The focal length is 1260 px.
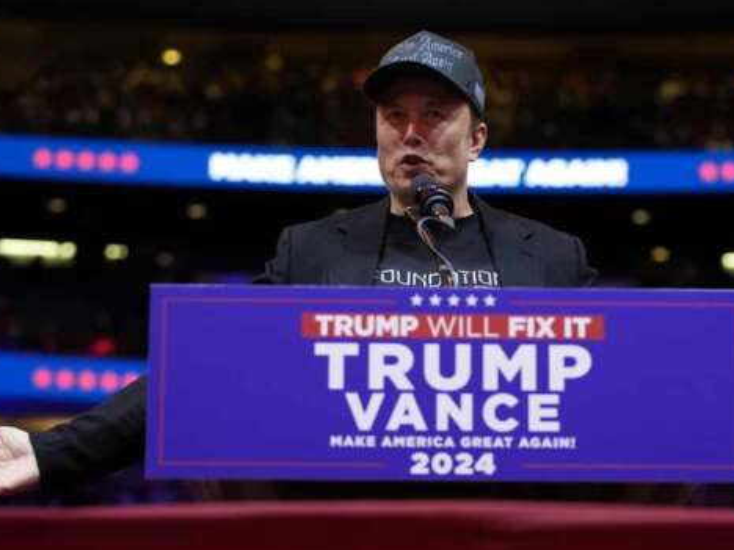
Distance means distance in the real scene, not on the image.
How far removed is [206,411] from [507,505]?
0.52 m

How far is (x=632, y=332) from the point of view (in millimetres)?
1466

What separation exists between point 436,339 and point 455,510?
46 centimetres

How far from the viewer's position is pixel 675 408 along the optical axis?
146cm

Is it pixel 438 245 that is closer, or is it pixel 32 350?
pixel 438 245

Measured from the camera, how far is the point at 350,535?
3.30 ft

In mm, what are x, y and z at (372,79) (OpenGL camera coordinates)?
(9, 313, -2002)

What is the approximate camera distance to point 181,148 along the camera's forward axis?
46.6 feet

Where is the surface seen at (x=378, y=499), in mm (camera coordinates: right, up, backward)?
(15, -280, -1568)

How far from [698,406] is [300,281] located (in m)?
0.78

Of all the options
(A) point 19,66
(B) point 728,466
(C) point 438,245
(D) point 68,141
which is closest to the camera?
(B) point 728,466

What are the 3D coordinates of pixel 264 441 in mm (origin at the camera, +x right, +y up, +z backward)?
(-117, -190, -1441)

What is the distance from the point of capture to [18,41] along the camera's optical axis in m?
17.7

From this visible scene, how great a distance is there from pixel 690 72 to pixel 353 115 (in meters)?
5.53

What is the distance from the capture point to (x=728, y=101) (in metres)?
15.2

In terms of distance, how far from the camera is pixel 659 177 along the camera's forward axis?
45.4ft

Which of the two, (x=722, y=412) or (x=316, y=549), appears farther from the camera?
(x=722, y=412)

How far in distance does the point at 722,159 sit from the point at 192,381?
13.1m

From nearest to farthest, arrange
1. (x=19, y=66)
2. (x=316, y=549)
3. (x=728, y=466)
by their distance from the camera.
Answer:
(x=316, y=549)
(x=728, y=466)
(x=19, y=66)

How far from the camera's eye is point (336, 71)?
17.5m

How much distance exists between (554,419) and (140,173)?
12917 millimetres

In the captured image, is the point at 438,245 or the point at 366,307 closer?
the point at 366,307

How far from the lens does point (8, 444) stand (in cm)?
158
